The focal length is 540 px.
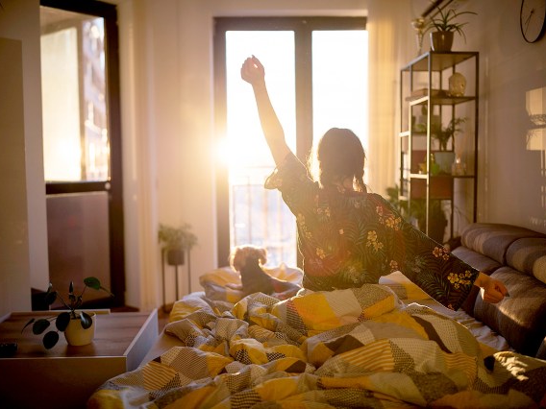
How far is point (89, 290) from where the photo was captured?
419cm

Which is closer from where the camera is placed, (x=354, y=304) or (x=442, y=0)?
(x=354, y=304)

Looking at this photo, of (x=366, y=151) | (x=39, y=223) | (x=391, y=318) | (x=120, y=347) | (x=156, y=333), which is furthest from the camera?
(x=366, y=151)

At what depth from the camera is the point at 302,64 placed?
4664 millimetres

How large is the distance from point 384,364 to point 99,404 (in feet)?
2.35

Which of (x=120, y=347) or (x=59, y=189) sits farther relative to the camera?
(x=59, y=189)

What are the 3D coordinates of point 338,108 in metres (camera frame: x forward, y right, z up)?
(4.72, 0.58, 0.84)

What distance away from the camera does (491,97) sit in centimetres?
313

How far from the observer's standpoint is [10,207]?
8.79 feet

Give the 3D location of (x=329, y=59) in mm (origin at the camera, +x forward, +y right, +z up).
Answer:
(4691, 489, 1266)

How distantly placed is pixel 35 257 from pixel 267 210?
2.68 meters

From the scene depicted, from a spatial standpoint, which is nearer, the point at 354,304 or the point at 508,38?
the point at 354,304

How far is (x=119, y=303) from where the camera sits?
4.39 m

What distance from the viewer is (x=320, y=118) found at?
4.72m

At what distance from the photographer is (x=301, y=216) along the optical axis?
169cm

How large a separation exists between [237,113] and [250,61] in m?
3.10

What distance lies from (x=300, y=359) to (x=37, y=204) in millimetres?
2518

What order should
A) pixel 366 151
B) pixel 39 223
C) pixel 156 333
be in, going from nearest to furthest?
pixel 156 333, pixel 39 223, pixel 366 151

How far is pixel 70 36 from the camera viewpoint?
3980mm

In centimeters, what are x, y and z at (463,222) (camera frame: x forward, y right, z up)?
(356, 126, -12)

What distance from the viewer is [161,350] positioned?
1.89m

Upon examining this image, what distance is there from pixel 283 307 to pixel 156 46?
3.24 m

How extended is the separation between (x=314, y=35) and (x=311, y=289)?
3434mm
